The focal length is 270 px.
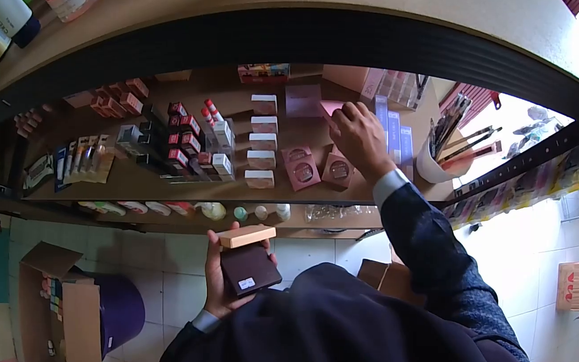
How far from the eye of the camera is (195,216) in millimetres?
915

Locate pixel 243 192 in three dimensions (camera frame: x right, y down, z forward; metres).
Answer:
(-0.087, 0.022, 0.509)

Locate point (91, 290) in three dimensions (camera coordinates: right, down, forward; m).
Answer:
(-0.715, 0.375, 0.736)

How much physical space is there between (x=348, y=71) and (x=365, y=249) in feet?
3.069

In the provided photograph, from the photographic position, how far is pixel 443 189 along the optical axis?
499 millimetres

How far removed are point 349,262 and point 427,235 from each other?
0.997m

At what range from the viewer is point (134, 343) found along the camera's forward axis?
1166 millimetres

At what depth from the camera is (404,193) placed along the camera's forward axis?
380 millimetres

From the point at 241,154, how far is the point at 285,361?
408mm

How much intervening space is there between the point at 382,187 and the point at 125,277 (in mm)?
1508

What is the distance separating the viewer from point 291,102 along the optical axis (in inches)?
21.72

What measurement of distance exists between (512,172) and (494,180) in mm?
48

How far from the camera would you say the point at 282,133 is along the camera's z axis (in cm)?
53.8

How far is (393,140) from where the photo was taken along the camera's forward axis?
1.730 ft

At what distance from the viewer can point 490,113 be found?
2.967ft

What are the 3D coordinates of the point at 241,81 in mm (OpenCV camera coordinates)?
(-106, -221, 571)

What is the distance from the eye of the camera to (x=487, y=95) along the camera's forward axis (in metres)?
0.894
